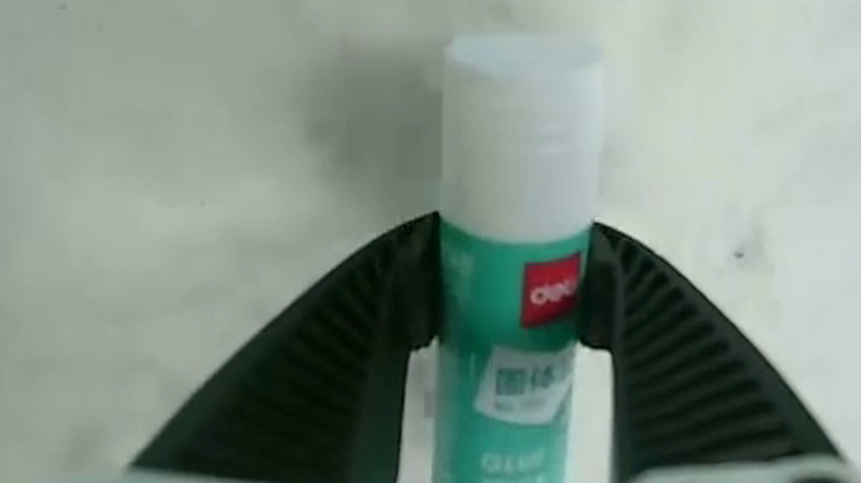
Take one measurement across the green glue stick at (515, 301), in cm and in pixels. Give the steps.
Real span ≈ 1.9 cm
Edge pixels: (445, 299), (575, 303)
Span in the image = sqrt((575 - 445)^2 + (303 - 299)^2) = 130 px
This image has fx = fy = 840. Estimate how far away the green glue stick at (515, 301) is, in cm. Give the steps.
Depth = focal length * real span / span in the image = 840 * 1.9 / 130 = 12.3 cm
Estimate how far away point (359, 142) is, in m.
0.137
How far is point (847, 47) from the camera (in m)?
0.140
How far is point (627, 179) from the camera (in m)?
0.142
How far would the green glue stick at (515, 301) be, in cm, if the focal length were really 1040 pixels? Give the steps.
Depth = focal length * real span / span in the image = 1040 * 1.9 / 130 = 15.2 cm
